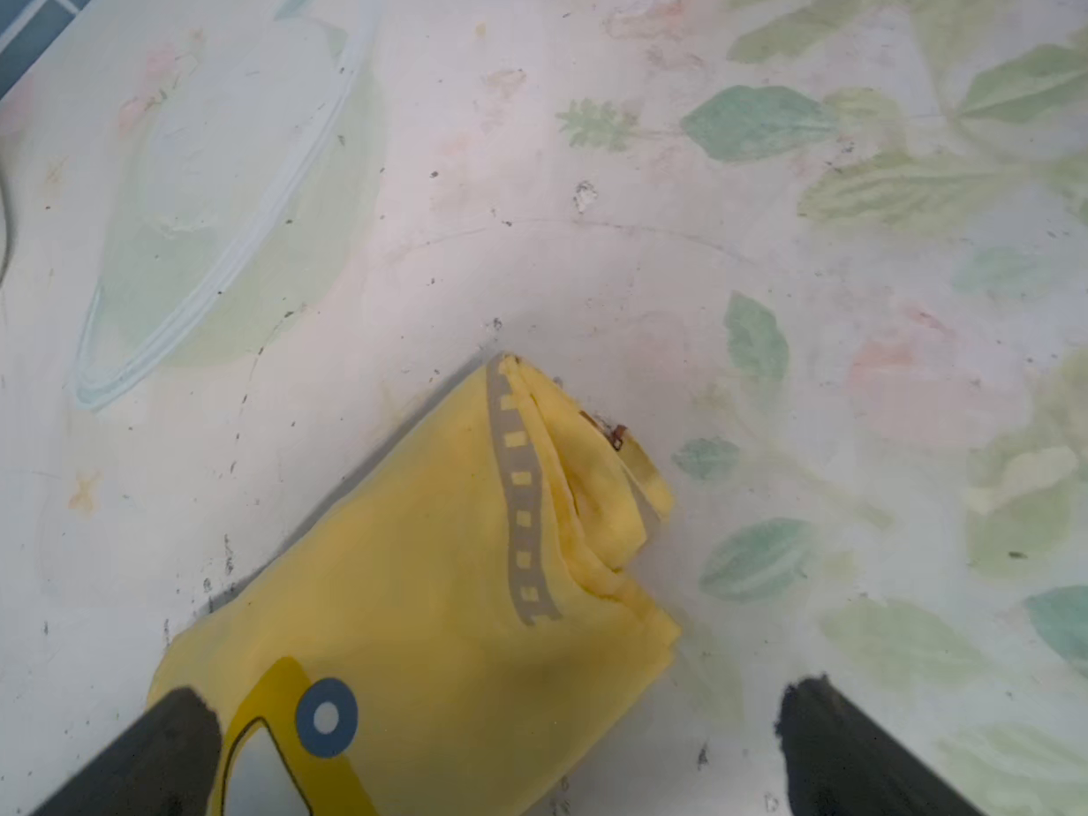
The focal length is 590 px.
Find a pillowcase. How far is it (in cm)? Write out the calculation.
Position in the image: (438, 567)
Edges: (312, 527), (549, 789)
Size in the image = sqrt((549 - 312)^2 + (789 - 527)^2) = 353 px
True size ≈ 10.3 cm
Distance from the camera = focal length * true size / size in the image = 590 * 10.3 / 353 = 17.2 cm
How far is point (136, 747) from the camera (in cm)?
7.8
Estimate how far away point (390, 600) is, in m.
0.184
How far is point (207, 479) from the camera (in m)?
0.276
